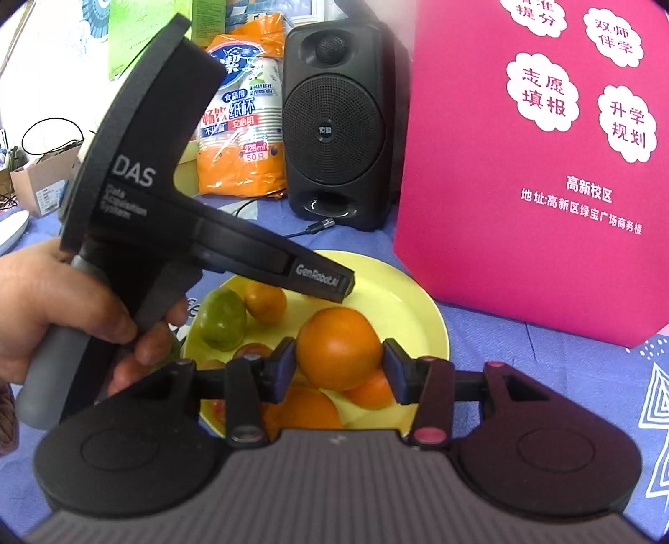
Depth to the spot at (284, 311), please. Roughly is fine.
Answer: 23 cm
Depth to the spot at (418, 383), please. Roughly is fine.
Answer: 9 cm
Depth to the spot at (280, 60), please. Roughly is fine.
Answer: 37 cm
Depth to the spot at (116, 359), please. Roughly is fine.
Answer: 11 cm
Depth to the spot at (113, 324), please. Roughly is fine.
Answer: 9 cm
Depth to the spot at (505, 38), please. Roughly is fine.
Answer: 18 cm
